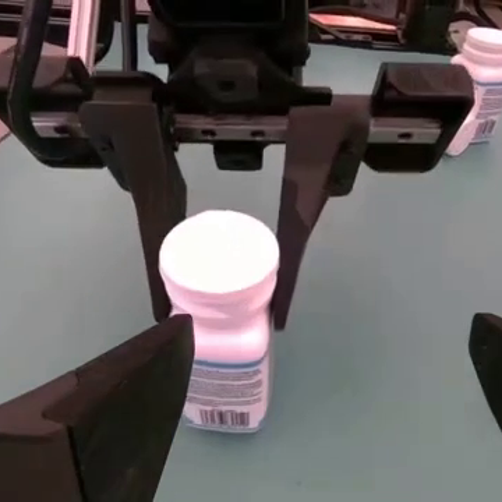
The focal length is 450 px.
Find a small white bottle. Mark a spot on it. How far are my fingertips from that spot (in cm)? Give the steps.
Where the fingertips would meet: pixel (331, 329), depth ~ 10.9 cm
Small white bottle: pixel (485, 56), depth ~ 34.8 cm
Ahead = object depth - fingertip depth = 34.8 - 10.9 = 23.9 cm
Right of the fingertips ~ 14.3 cm
Down from the fingertips ~ -17.0 cm
Total distance = sqrt(ahead**2 + right**2 + down**2) = sqrt(23.9**2 + 14.3**2 + (-17.0)**2) = 32.6 cm
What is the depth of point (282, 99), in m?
0.18
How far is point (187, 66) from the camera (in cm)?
16.9
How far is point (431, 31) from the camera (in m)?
0.51
